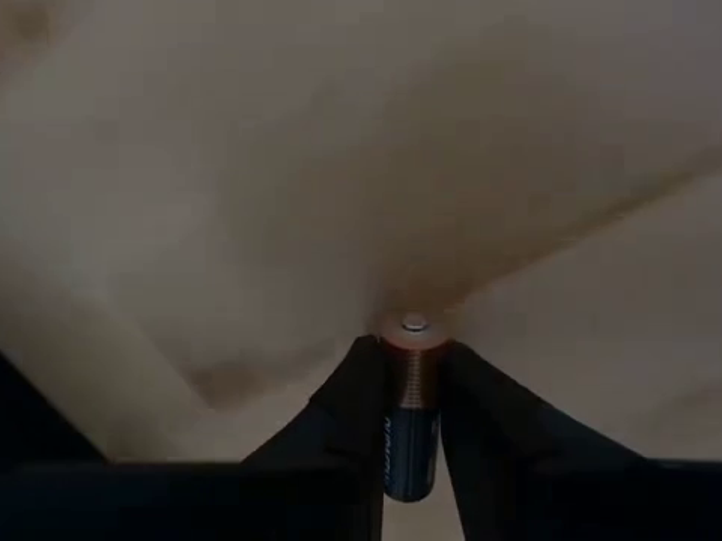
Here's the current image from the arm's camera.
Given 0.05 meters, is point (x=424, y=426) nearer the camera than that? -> Nope
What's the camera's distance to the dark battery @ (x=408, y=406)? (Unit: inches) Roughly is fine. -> 4 inches
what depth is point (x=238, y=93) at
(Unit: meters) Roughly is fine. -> 0.10 meters
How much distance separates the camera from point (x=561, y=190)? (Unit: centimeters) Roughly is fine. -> 10 centimeters
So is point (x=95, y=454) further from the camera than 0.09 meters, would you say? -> Yep
